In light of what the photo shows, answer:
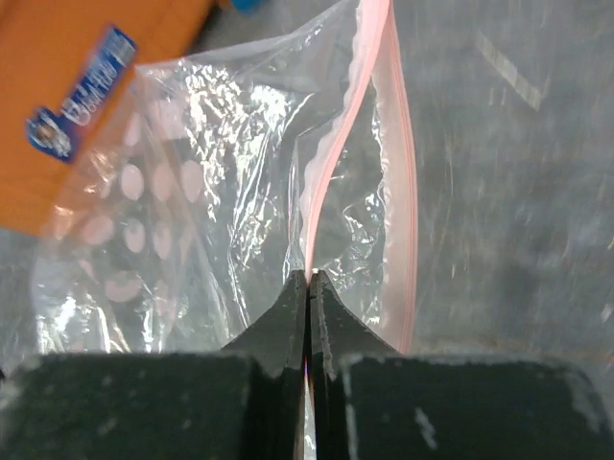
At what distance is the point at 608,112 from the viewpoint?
21.5cm

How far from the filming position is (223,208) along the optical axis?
32.6cm

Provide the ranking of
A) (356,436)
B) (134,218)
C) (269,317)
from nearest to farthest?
1. (356,436)
2. (269,317)
3. (134,218)

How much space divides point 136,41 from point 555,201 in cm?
34.8

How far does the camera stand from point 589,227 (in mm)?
202

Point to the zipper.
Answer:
[324, 179]

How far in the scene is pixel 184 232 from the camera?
1.115 ft

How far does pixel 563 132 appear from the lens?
0.22 metres

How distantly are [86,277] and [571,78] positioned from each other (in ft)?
1.30

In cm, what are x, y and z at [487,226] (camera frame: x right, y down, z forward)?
(10.0, -0.2, 22.7)

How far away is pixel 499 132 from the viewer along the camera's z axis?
0.24 metres

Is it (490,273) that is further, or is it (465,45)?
(465,45)

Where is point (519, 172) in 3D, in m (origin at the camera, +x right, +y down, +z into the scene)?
(0.118, -0.032, 0.228)

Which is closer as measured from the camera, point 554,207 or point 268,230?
point 554,207

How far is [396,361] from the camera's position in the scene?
34mm

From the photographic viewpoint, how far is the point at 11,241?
0.49 meters

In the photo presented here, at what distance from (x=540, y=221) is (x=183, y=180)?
270mm

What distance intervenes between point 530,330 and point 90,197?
36.2 cm
